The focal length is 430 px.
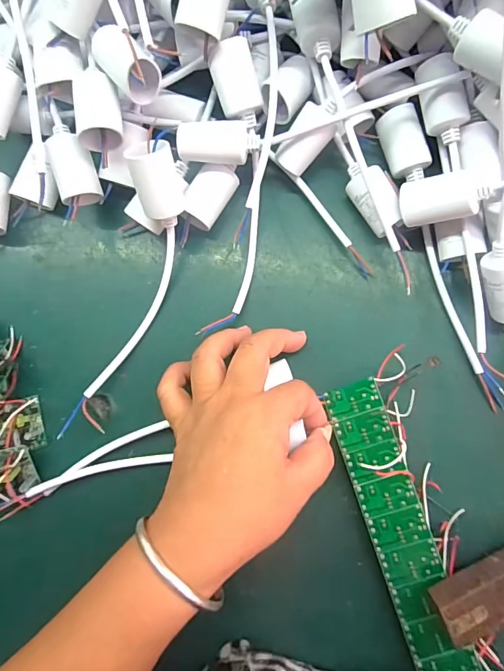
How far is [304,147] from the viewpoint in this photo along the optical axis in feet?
0.922

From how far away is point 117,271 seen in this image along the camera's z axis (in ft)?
1.049

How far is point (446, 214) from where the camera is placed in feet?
0.818

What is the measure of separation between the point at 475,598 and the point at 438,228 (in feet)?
0.734

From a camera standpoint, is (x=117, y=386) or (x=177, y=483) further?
(x=117, y=386)

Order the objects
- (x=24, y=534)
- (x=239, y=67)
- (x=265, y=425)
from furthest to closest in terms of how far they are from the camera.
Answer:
(x=24, y=534), (x=239, y=67), (x=265, y=425)

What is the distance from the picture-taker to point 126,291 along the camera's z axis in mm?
315

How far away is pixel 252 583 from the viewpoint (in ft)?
0.955

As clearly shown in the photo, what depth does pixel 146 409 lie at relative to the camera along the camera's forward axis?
0.312 meters

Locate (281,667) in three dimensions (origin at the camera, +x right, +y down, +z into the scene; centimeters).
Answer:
(1.7, 17.9, 24.7)

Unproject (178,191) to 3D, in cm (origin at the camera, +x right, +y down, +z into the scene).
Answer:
(-4.9, -9.7, 28.0)

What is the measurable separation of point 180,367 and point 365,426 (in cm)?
12.6

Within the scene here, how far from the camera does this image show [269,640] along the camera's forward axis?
283 millimetres

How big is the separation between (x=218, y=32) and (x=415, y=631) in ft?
1.257

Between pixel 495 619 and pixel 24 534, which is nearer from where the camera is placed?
pixel 495 619

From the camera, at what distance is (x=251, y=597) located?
0.290 metres

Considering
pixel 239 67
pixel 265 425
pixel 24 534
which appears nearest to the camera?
pixel 265 425

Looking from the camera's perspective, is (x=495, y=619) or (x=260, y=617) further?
(x=260, y=617)

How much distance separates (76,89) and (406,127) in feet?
0.725

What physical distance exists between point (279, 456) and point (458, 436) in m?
0.131

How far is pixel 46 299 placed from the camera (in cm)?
32.5

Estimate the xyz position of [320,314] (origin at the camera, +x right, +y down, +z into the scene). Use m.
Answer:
(0.049, -0.016, 0.300)

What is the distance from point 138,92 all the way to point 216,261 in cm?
11.9
